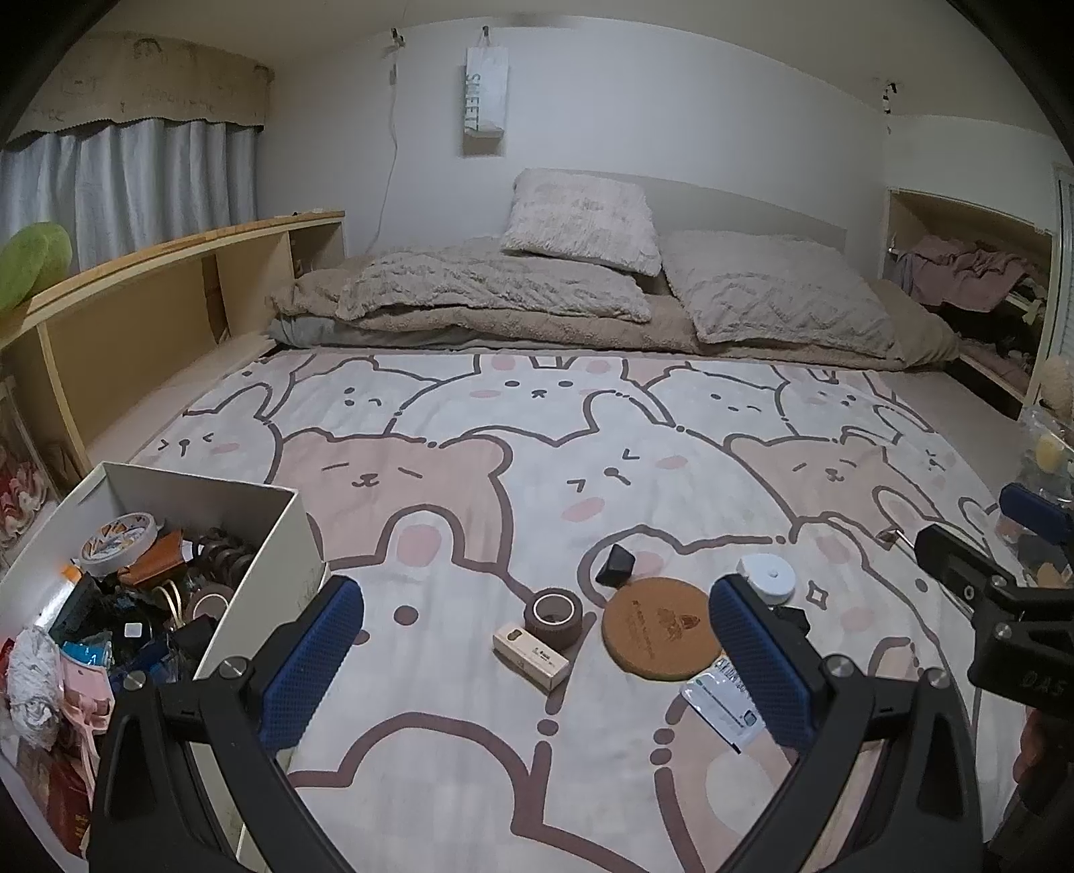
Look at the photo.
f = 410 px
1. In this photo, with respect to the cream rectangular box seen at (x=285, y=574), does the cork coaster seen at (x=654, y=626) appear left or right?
right
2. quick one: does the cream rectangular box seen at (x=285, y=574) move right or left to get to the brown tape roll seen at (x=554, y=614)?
right
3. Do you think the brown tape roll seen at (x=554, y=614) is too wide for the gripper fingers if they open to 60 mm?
no
